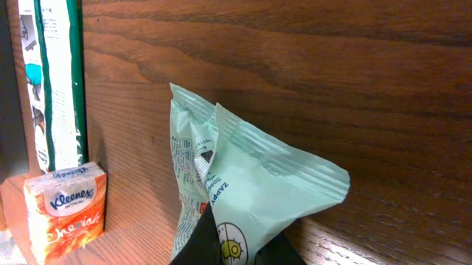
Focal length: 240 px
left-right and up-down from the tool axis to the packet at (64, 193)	0.13 metres to the left; 0.05 metres down.
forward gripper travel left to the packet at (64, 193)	0.07 metres.
